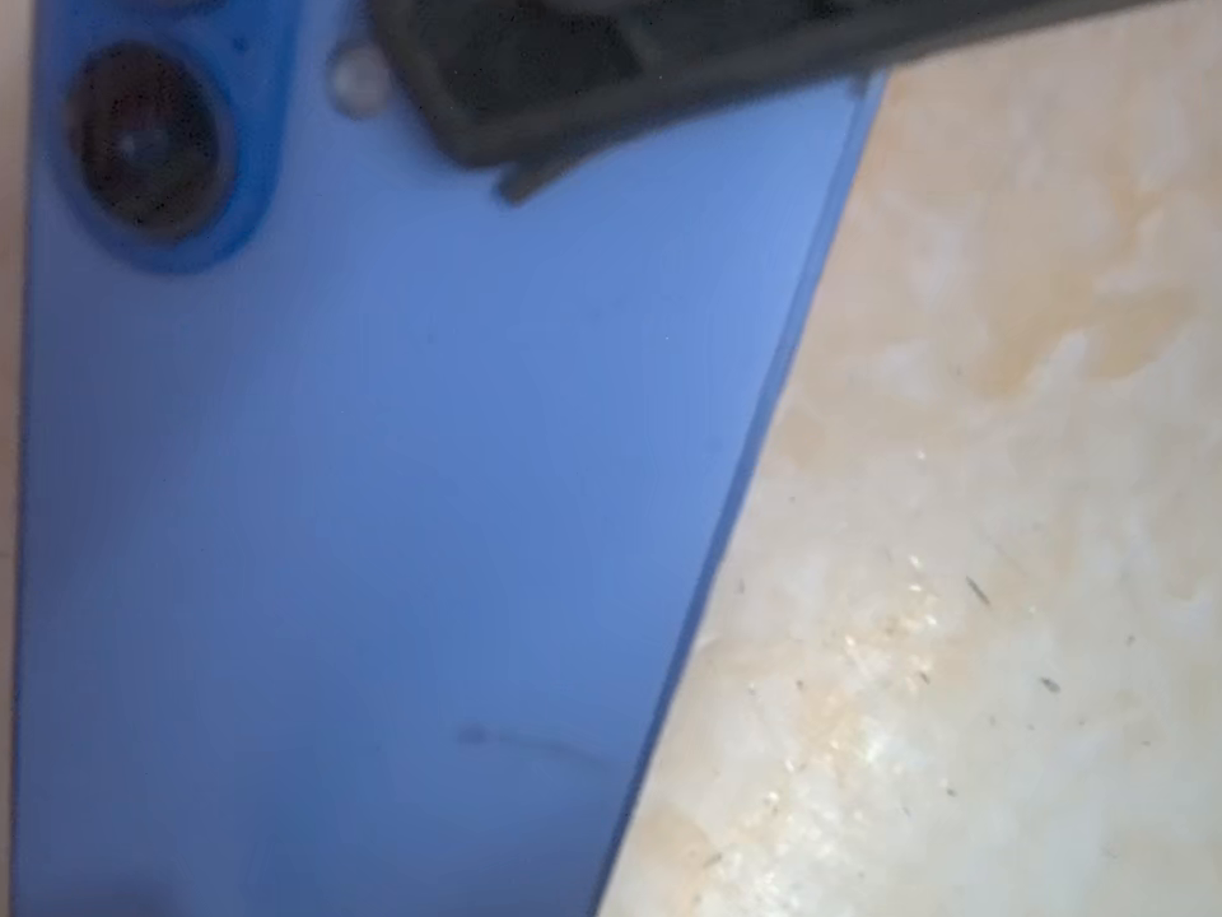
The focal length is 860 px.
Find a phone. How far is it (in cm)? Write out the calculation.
Pixel: (396, 408)
Edge pixels: (25, 339), (713, 570)
Size in pixels = √((713 - 25)² + (570 - 339)²) = 726 px
True size ≈ 6.9 cm
Depth = focal length · true size / size in pixels = 860 · 6.9 / 726 = 8.2 cm
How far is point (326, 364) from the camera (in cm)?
8.0
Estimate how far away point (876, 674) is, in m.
0.163
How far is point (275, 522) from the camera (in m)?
0.086
